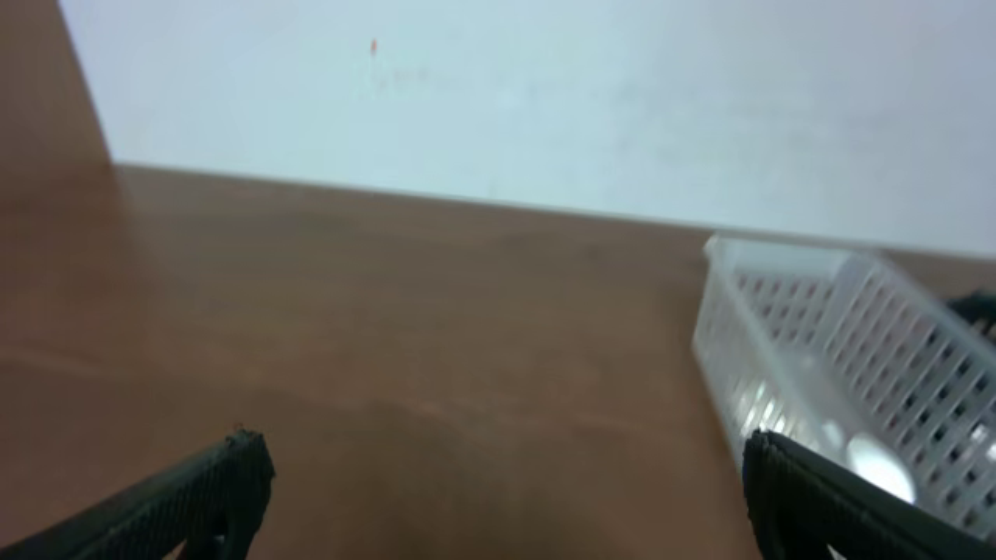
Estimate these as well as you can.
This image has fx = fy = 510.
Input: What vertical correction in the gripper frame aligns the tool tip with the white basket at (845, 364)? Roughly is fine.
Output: down: 150 millimetres
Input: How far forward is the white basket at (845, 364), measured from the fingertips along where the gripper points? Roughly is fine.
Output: roughly 241 millimetres
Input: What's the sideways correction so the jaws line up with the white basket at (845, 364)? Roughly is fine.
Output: right: 260 millimetres
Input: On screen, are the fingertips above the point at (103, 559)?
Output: yes
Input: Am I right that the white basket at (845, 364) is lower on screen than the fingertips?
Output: no
